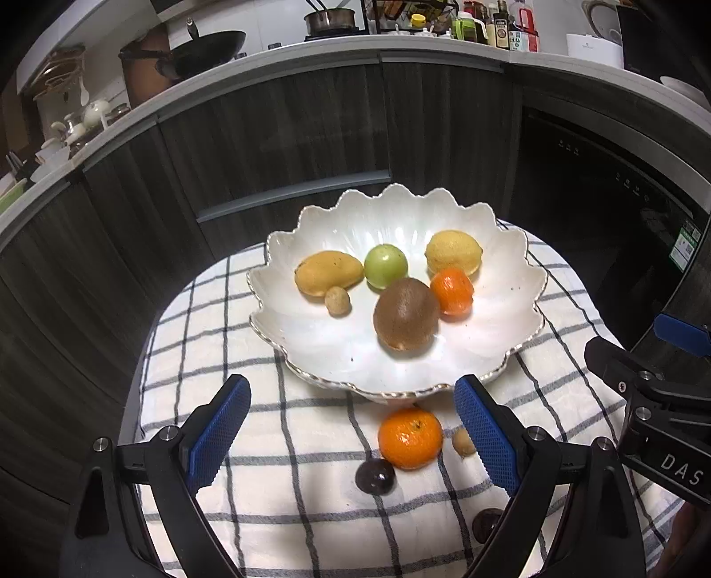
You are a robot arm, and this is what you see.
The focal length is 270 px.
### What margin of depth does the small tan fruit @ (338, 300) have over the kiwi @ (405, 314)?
approx. 2 inches

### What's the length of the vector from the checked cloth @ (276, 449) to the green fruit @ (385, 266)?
approx. 8 inches

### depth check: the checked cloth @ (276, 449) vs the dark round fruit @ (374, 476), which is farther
the checked cloth

